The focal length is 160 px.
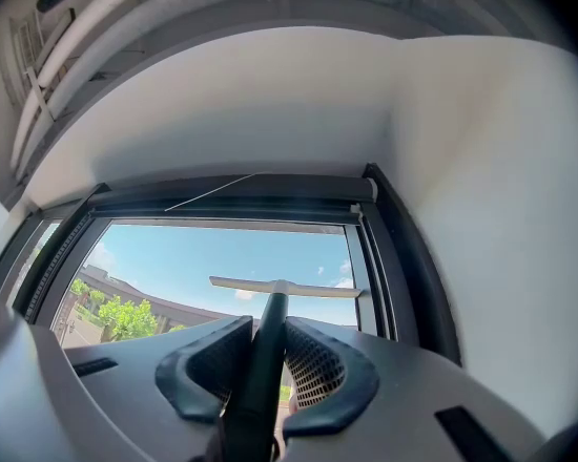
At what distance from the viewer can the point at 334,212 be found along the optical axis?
27.9cm

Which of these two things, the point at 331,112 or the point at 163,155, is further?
the point at 163,155

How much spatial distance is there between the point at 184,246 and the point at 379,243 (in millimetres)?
383

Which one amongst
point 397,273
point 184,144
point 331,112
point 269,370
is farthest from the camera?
point 184,144

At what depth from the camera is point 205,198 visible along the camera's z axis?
28.2cm

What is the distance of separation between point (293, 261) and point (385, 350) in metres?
0.248

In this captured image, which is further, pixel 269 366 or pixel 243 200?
pixel 243 200

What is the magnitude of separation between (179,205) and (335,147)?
1.144 feet

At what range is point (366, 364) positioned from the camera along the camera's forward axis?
0.049m

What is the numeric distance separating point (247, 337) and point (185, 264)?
0.278 m

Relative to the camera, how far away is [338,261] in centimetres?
30.2

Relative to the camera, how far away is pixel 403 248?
0.209 m

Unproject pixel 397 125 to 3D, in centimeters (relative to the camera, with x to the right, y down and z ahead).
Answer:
(20.3, -19.3, 23.7)

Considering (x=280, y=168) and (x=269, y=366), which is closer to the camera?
(x=269, y=366)

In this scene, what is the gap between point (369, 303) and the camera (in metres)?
0.207

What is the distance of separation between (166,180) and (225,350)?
501 millimetres

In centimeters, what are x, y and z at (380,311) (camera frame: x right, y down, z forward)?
(12.4, 10.4, 18.3)

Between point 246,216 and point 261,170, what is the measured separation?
15.1 centimetres

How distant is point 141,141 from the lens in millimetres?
281

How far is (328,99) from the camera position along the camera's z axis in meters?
0.246

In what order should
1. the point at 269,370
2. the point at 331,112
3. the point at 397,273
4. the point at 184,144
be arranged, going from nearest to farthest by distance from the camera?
the point at 269,370, the point at 397,273, the point at 331,112, the point at 184,144

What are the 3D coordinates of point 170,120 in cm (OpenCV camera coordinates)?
(-25.5, -25.5, 25.9)

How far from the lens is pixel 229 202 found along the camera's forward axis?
0.282 meters
